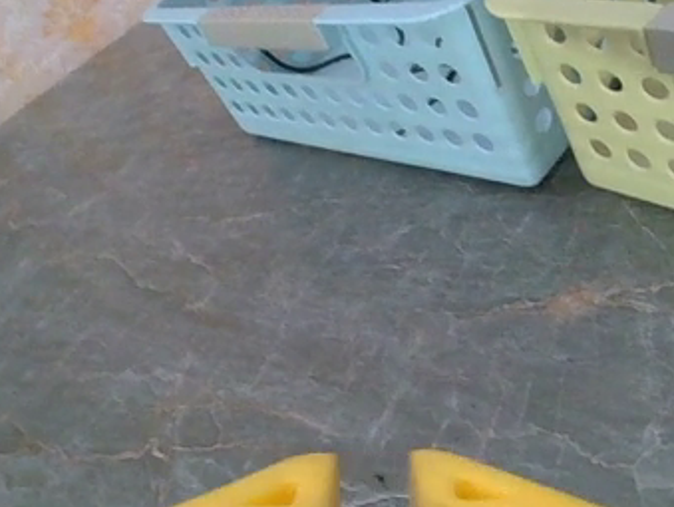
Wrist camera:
> Say the depth of the spot at (247, 92).
about 14.6 inches
> Which is the closer of the two, the spot at (327, 201) or the spot at (607, 372)?
the spot at (607, 372)
> dist the spot at (605, 488) to the spot at (247, 92)?
about 9.8 inches
> Of the two, the spot at (605, 488) and the spot at (468, 414), which one is farther back?
the spot at (468, 414)
> Compared with the spot at (450, 325), is the spot at (183, 114) farther from the camera?
yes
> Quick check: how far is the spot at (450, 325) from the spot at (607, 372)?
about 2.2 inches
